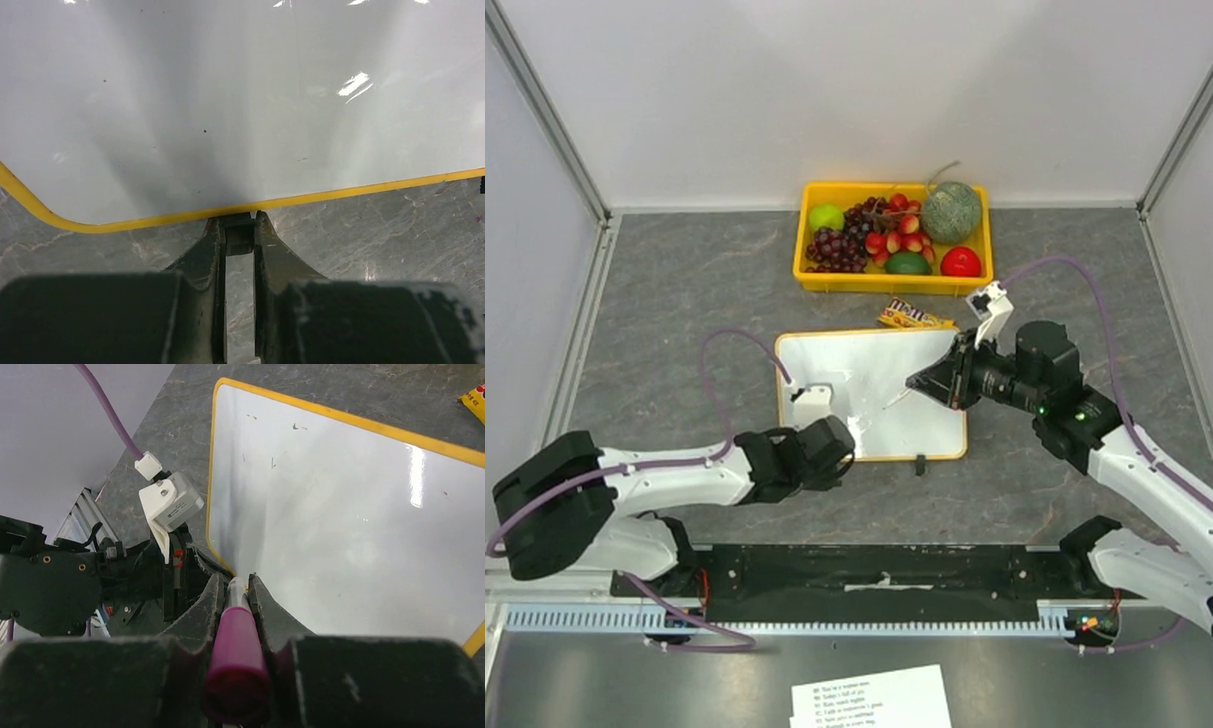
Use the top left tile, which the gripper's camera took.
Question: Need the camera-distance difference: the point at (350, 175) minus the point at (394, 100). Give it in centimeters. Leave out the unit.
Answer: 3.3

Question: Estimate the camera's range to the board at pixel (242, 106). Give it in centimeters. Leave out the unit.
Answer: 10.0

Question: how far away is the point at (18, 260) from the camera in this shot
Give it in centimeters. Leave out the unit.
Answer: 13.9

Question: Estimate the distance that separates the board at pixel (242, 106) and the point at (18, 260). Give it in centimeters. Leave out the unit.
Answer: 13.0

